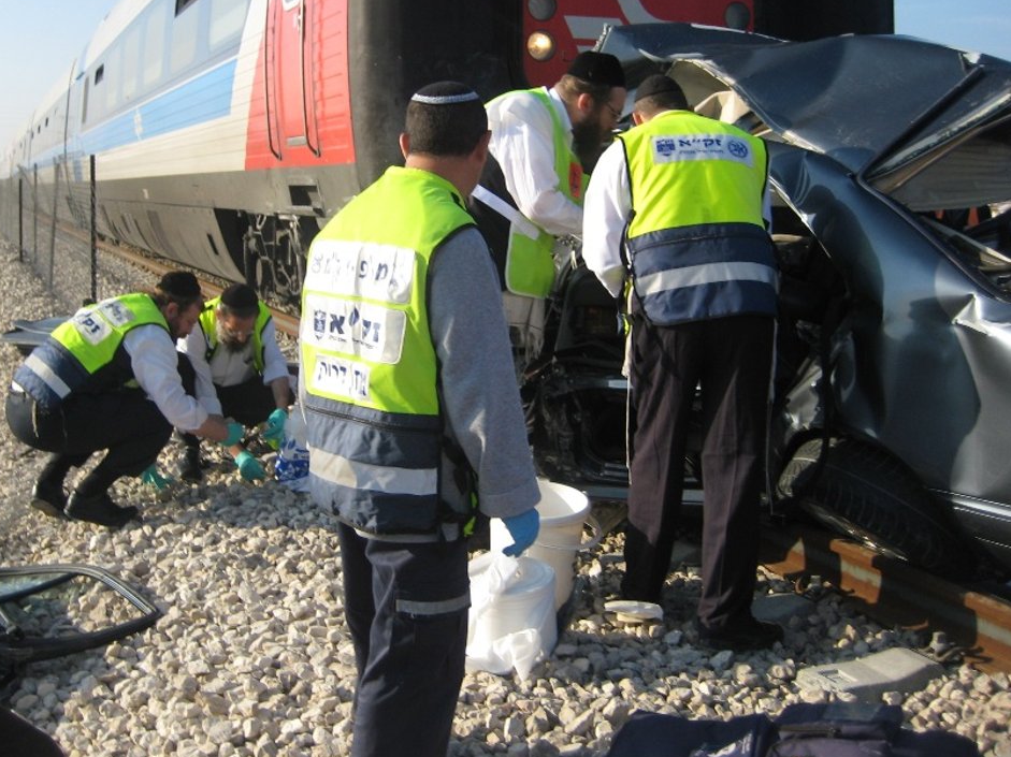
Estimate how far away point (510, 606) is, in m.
3.217
